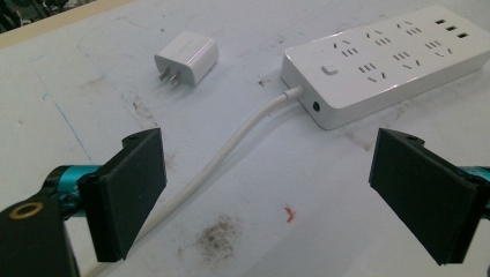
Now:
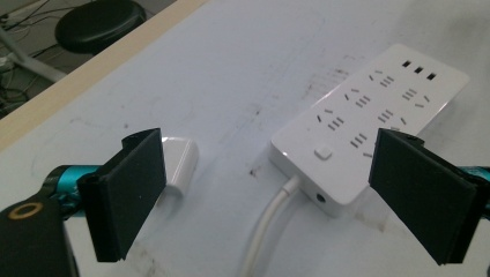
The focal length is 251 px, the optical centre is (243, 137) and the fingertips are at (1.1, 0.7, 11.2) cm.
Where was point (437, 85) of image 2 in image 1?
[465, 43]
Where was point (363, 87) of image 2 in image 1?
[387, 31]
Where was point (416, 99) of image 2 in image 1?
[438, 49]
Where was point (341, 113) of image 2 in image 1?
[358, 46]
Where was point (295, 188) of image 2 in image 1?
[295, 97]
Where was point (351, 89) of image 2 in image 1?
[375, 31]
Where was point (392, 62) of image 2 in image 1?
[425, 18]
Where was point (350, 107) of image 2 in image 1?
[368, 43]
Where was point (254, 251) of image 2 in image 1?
[243, 133]
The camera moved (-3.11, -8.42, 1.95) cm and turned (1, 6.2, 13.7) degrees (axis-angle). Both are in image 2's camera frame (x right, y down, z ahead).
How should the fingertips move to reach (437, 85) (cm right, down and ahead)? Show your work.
In image 1: (465, 43)
Lens distortion: small
Without the rotation = (465, 43) rotated by (-1, -6.2, -13.7) degrees = (395, 12)
Disparity in y = 12 - 85 = -73 px
Pixels from centre = 12 - 137 = -125 px
Depth = (focal length × move down - pixels from centre × move ahead) / disparity = (251 × (-8.42) - (-125) × 1.95) / (-73) = (-2113.42 - (-243.75)) / (-73) = -1869.67 / (-73) = 25.6 cm
Right of the camera ≈ 20.0 cm
Down from the camera ≈ -5.4 cm
From the fingertips = (right, down, depth) - fingertips = (20.0, -5.4, 25.6) - (1.1, 0.7, 11.2) = (18.9, -6.1, 14.4) cm
Between the fingers? no
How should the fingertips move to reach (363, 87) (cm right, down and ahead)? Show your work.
In image 1: (387, 31)
Lens distortion: small
Without the rotation = (387, 31) rotated by (-1, -6.2, -13.7) degrees = (326, 15)
Disparity in y = 15 - 87 = -72 px
Pixels from centre = 15 - 137 = -122 px
Depth = (focal length × move down - pixels from centre × move ahead) / disparity = (251 × (-8.42) - (-122) × 1.95) / (-72) = (-2113.42 - (-237.9)) / (-72) = -1875.52 / (-72) = 26.0 cm
Right of the camera = (x - centre x) × depth / focal length = (363 - 243) × 26.0 / 251 = 12.4 cm
Down from the camera = (y - centre y) × depth / focal length = (87 - 137) × 26.0 / 251 = -5.2 cm
From the fingertips = (right, down, depth) - fingertips = (12.4, -5.2, 26.0) - (1.1, 0.7, 11.2) = (11.3, -5.9, 14.8) cm
Between the fingers? no
